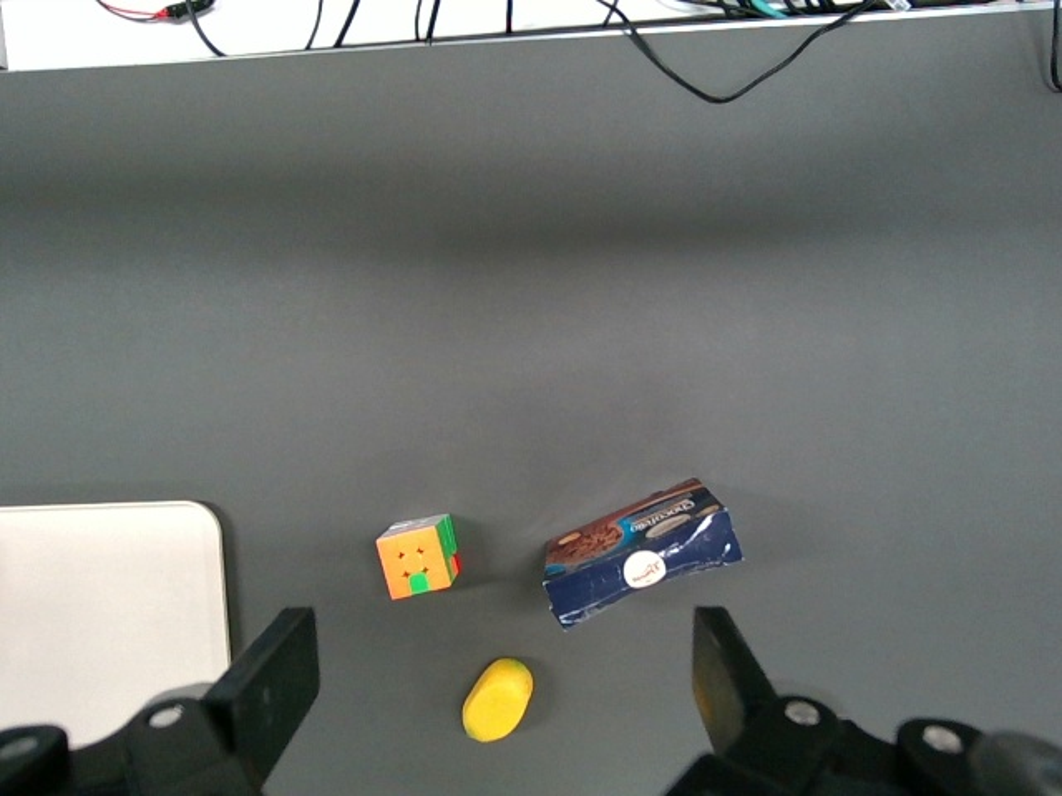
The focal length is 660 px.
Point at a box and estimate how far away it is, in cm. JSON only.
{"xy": [672, 534], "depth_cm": 51.1}
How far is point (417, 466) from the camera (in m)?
0.625
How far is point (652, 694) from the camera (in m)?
0.632
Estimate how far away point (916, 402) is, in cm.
61.0
